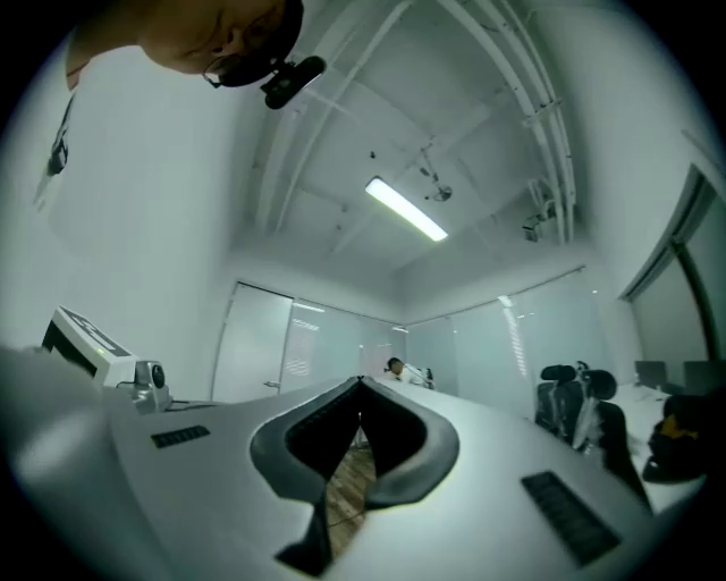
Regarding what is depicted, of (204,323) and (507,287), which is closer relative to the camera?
(204,323)

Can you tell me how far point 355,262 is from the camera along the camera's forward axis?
12.028 feet

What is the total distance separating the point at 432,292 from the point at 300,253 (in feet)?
8.97

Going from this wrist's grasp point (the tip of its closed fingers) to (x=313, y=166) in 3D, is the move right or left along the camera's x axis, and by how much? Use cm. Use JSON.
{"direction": "left", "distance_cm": 63.1}

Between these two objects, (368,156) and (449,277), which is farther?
(449,277)

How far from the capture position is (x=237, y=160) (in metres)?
1.29

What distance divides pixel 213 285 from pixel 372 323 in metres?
2.79

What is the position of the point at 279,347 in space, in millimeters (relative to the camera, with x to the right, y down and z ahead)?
(-1198, 817, 2297)

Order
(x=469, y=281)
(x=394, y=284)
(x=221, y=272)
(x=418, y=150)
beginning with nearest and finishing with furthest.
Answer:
(x=418, y=150) → (x=221, y=272) → (x=469, y=281) → (x=394, y=284)

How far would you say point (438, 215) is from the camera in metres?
2.66

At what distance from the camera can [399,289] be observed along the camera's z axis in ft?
13.80

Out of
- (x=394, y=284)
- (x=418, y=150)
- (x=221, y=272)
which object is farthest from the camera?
(x=394, y=284)

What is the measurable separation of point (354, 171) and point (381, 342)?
299.7cm

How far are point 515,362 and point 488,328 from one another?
26.12 inches

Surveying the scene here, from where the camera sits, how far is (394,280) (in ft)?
13.78

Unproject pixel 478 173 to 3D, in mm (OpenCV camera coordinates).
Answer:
(1643, -1680, 1858)

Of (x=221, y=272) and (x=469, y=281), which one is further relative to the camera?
(x=469, y=281)

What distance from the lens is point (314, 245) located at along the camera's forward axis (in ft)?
10.54

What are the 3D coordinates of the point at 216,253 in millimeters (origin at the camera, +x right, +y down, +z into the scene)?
(-1816, -477, 1733)

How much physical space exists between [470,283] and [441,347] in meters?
1.29

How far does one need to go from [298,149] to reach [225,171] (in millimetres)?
965

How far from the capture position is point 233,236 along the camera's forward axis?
7.195ft

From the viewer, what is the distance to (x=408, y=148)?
5.603ft

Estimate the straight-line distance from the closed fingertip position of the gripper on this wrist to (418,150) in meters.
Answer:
2.52

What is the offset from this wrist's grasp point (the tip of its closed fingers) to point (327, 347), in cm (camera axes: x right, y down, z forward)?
(-55.9, 86.5, 259.8)

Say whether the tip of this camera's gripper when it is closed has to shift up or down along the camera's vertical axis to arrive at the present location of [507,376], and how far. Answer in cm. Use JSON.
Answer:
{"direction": "down", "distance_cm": 114.9}

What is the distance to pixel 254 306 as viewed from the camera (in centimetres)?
227.8
